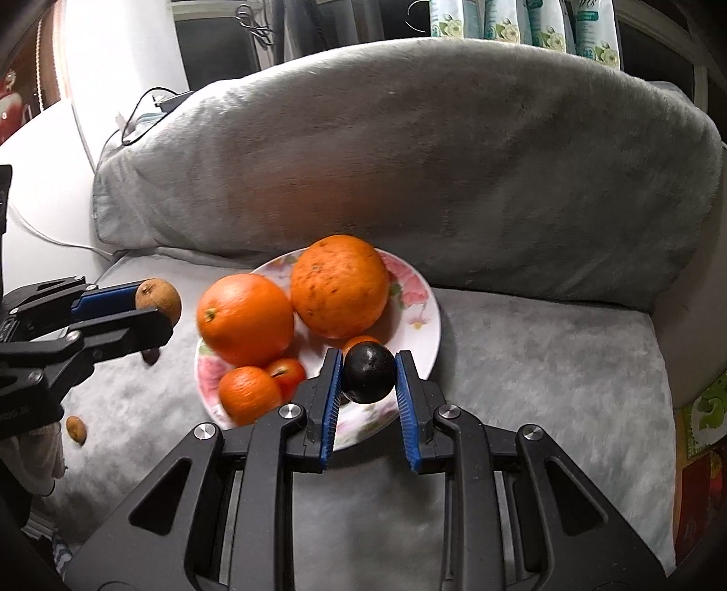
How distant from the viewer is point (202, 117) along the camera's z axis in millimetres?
180

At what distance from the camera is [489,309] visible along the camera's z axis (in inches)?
8.08

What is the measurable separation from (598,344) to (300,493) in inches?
9.13

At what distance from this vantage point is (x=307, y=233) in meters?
0.240

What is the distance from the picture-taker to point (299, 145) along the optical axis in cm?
17.9

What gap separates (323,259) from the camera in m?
0.181

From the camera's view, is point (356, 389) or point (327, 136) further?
point (327, 136)

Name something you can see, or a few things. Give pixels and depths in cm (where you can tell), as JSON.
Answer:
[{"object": "small brown fruit", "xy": [76, 428]}, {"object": "dark plum", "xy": [368, 373], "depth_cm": 10.9}, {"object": "small dark fruit", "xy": [151, 356]}]

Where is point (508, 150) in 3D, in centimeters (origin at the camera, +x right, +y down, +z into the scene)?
(8.9, -8.4, 14.1)

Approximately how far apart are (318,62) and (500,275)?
20.7 cm

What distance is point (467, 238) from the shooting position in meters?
0.196

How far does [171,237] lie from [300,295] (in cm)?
28.8

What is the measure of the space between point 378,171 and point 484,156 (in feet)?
0.237

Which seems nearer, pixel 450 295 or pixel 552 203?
pixel 552 203

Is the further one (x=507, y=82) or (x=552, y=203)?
(x=552, y=203)

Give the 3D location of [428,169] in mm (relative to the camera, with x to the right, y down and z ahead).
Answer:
(41, -77, 169)

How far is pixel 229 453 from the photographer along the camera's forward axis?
62 mm

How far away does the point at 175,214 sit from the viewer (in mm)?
277
